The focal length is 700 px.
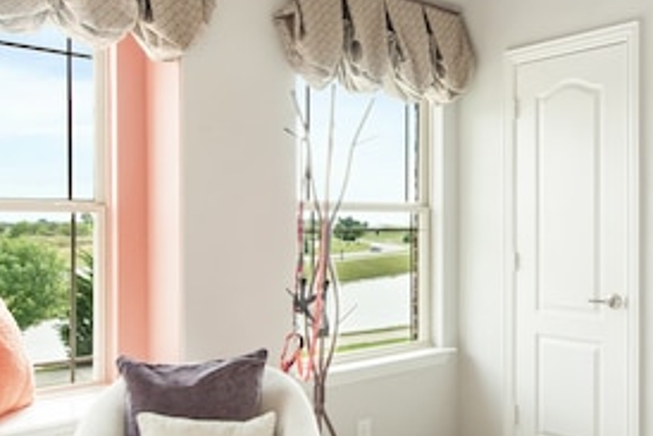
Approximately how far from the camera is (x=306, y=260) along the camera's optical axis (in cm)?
333

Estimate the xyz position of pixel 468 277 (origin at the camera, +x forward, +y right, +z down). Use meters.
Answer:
(3.67, 0.77, 0.32)

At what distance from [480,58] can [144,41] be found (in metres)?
1.72

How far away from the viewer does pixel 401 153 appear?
3.71m

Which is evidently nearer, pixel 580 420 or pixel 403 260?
pixel 580 420

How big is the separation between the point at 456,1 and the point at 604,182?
4.22 feet

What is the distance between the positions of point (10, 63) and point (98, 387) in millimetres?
1285

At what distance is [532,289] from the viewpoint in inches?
132

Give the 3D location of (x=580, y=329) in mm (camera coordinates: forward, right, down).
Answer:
(3110, 1183, 521)

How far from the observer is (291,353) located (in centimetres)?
310

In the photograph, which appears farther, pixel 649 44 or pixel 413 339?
pixel 413 339

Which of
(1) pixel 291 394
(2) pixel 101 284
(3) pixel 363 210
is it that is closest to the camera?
(1) pixel 291 394

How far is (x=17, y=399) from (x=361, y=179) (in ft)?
5.81

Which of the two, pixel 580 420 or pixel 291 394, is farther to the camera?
pixel 580 420

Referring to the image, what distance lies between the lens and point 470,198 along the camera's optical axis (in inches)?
145

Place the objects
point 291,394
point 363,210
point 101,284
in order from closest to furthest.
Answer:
point 291,394 < point 101,284 < point 363,210

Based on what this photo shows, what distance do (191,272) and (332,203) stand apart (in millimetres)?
841

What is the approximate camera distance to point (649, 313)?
2799mm

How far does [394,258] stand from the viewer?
3.68 metres

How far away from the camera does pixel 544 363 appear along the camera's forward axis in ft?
10.8

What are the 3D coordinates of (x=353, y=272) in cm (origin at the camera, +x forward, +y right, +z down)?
(353, 15, 28)

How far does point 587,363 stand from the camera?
10.1 ft

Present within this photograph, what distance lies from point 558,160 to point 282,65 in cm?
134
